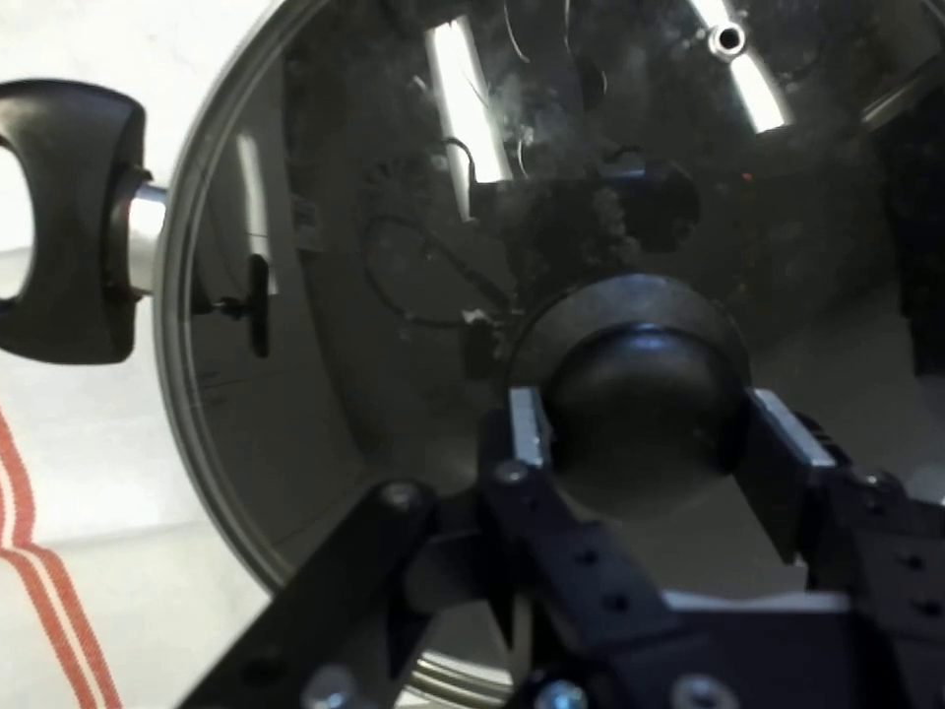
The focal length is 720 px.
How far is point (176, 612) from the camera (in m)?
0.388
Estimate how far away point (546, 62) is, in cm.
19.0
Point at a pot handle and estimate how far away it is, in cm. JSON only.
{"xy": [61, 334], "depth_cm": 22.7}
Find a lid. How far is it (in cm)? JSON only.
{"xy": [365, 294], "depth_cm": 20.9}
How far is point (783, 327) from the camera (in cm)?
21.1
